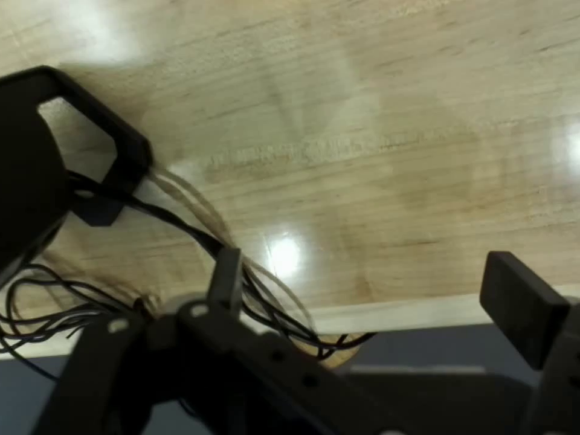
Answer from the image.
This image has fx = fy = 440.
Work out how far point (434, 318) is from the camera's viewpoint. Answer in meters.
0.234
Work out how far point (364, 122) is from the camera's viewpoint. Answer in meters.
0.202
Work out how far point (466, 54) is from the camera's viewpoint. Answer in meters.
0.183
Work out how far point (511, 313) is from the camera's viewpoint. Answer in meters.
0.142
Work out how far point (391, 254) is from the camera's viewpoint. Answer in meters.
0.226
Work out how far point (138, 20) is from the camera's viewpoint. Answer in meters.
0.205
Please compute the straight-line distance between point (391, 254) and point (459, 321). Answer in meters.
0.051
